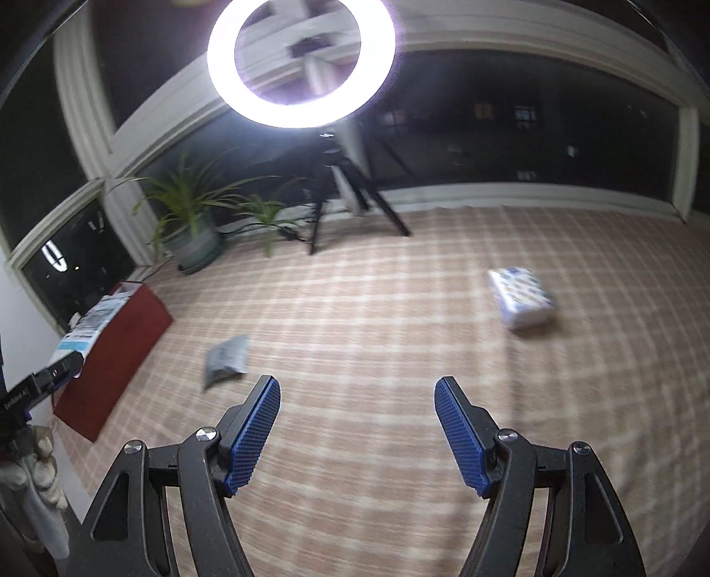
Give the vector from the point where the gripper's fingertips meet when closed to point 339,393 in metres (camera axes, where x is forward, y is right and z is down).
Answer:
(0.131, -0.018, 0.047)

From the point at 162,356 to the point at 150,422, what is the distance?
130 millimetres

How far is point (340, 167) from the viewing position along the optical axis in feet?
1.22

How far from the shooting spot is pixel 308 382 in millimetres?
279

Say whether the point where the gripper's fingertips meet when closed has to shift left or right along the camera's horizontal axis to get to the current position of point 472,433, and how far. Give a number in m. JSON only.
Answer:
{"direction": "right", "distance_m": 0.036}

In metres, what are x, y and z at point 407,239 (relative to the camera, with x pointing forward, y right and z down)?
(0.425, 0.082, -0.111)

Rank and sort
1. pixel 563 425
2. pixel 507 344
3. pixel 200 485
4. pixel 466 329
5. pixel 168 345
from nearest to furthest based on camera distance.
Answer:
pixel 200 485 < pixel 563 425 < pixel 507 344 < pixel 466 329 < pixel 168 345

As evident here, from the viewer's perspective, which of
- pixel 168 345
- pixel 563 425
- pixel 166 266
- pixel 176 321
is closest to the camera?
pixel 563 425

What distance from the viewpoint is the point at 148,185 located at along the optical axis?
1.947ft

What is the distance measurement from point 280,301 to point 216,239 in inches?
12.85

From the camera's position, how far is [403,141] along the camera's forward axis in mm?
451

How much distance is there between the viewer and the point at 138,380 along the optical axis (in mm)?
349

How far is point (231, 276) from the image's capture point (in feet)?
1.61

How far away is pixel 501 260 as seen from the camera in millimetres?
336

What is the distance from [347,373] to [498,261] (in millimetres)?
248

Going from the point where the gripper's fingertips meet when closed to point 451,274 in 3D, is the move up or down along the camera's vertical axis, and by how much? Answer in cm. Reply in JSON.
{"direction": "up", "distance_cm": 8.1}

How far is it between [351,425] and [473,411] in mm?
168

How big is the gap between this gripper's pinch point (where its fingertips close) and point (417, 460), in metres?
0.12

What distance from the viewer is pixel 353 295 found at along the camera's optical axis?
1.176 ft

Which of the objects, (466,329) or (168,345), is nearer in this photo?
(466,329)

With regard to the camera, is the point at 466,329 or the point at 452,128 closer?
the point at 466,329

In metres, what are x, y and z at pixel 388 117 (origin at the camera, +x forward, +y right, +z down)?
(0.420, 0.061, -0.355)

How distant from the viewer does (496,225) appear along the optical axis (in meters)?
0.40

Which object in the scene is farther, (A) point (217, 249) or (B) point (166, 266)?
(B) point (166, 266)

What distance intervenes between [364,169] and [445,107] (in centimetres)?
20.7

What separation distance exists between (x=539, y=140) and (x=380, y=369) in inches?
20.35

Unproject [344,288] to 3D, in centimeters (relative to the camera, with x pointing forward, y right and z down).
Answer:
(37.3, -1.6, -2.6)
